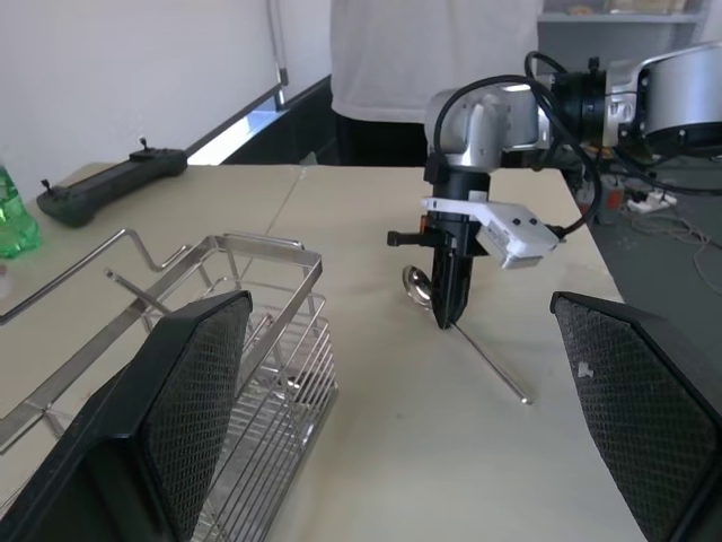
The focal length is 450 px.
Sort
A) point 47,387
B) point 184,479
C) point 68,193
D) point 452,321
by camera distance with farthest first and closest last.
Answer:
point 68,193 → point 452,321 → point 47,387 → point 184,479

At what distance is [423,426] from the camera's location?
319 mm

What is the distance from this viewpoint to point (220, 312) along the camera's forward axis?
0.277ft

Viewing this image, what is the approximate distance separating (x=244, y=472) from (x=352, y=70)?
2.451 ft

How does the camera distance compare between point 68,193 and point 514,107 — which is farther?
point 68,193

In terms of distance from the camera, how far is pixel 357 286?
44.3cm

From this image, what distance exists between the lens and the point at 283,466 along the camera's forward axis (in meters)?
0.293

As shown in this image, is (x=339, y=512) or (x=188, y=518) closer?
(x=188, y=518)

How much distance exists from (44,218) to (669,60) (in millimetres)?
732

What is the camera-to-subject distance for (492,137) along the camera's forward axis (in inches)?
13.09

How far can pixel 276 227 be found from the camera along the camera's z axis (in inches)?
21.95

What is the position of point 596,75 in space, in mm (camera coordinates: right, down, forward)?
(173, -147, 325)

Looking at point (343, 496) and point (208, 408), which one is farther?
point (343, 496)

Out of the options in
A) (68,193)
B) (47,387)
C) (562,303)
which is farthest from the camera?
(68,193)

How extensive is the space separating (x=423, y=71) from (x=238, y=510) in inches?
29.49

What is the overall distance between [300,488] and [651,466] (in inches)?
10.13

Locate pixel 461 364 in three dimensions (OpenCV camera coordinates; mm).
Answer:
(82, 72, 361)

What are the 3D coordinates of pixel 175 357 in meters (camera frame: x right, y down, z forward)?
(-0.028, 0.012, 0.067)

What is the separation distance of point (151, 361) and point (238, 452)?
25.3cm

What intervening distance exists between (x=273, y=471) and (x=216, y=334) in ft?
0.788

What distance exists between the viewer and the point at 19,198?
1.751 ft

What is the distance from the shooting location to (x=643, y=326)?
7.2 cm

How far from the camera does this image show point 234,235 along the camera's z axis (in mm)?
286
